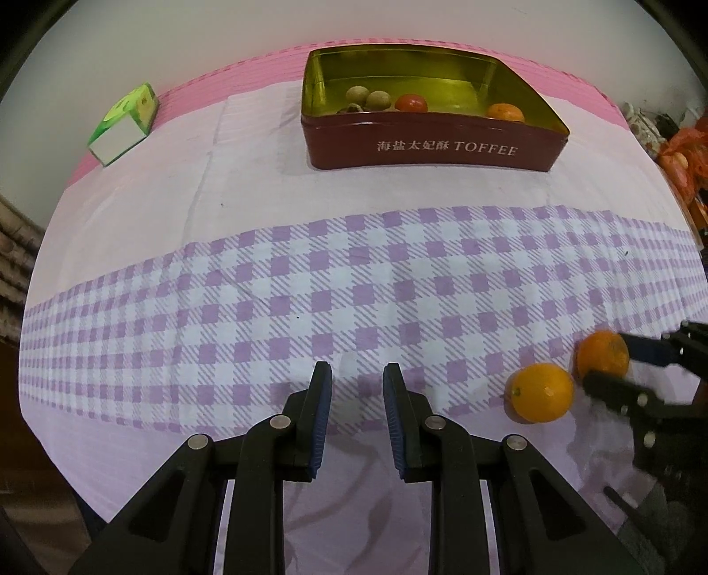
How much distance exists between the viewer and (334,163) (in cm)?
19.3

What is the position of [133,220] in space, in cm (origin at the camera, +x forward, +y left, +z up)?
(20.1, 22.3, 8.2)

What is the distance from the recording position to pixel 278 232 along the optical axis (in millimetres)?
180

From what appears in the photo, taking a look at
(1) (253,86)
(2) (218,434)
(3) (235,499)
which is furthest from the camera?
(1) (253,86)

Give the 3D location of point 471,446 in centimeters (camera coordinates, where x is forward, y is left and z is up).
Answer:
(6.5, -3.4, -4.2)

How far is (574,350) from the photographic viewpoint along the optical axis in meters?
0.142

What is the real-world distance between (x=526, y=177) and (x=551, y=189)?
0.028 metres

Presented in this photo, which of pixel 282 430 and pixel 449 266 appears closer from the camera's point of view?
pixel 282 430

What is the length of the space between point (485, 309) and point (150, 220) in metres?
0.290

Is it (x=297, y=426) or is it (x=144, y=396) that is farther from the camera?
(x=144, y=396)

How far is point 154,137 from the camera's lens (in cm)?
25.3

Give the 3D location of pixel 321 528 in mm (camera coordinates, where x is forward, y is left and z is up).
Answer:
(117, 18, -134)

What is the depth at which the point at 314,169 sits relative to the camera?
19.9cm

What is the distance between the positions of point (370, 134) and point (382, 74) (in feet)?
0.600

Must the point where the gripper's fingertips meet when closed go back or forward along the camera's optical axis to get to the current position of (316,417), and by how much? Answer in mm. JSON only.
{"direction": "back", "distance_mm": 47}

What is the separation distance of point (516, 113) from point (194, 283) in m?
0.313

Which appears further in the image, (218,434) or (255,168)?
(255,168)

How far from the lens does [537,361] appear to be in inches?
5.62

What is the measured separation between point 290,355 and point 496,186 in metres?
0.202

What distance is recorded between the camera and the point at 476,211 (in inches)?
7.03

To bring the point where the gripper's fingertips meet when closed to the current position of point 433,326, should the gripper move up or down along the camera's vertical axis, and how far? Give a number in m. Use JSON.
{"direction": "up", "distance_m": 0.020}

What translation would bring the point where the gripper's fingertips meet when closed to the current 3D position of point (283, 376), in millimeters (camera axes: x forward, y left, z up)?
(18, 39, -9)

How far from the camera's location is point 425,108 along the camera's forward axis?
19.8cm

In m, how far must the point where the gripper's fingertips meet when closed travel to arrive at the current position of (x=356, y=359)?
0.019

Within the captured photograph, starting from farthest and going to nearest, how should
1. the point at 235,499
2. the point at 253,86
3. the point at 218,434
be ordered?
1. the point at 253,86
2. the point at 218,434
3. the point at 235,499

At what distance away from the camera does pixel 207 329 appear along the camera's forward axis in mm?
159

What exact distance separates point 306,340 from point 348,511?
0.348ft
